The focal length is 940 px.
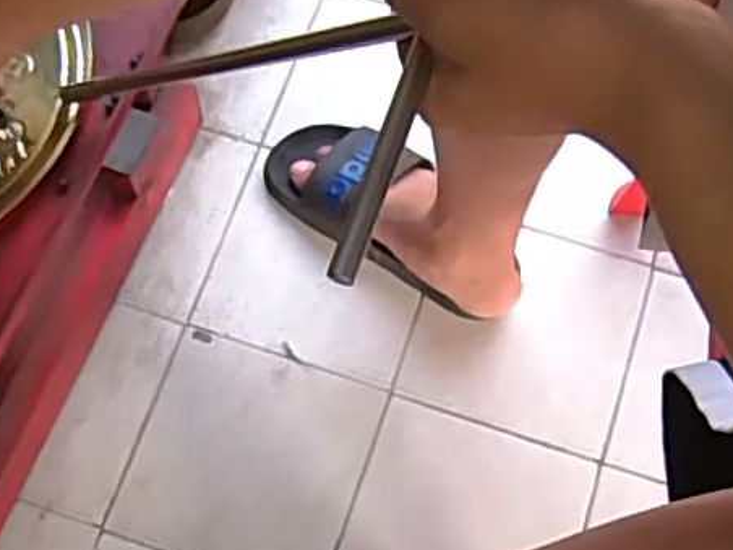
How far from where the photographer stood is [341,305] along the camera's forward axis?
0.873 metres

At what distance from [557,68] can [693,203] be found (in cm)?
5.5

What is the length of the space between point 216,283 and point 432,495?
0.281 m

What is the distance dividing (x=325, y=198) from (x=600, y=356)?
0.950ft

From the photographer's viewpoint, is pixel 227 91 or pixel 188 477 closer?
pixel 188 477

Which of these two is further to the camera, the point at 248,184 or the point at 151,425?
the point at 248,184

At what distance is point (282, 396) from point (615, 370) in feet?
0.994

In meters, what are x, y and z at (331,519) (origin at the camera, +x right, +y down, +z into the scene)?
(-0.031, 0.216, 0.805)

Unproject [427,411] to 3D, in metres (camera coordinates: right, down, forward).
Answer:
(0.054, 0.125, 0.845)

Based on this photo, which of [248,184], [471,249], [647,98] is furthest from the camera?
[248,184]

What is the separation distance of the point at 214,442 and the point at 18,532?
0.186 metres

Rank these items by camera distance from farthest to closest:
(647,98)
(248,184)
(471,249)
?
(248,184) → (471,249) → (647,98)

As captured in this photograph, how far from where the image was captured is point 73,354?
808mm

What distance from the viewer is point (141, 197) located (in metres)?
0.836

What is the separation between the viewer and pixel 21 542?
78.7 centimetres

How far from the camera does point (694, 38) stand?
278mm

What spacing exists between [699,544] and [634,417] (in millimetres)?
573

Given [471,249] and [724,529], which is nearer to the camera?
[724,529]

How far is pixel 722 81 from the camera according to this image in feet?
0.897

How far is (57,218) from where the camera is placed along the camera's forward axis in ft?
1.801

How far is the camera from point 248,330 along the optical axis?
86.4 cm

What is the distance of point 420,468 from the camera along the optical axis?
2.708ft

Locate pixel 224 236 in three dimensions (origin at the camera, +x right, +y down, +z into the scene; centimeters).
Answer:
(-13.8, -3.5, 90.4)
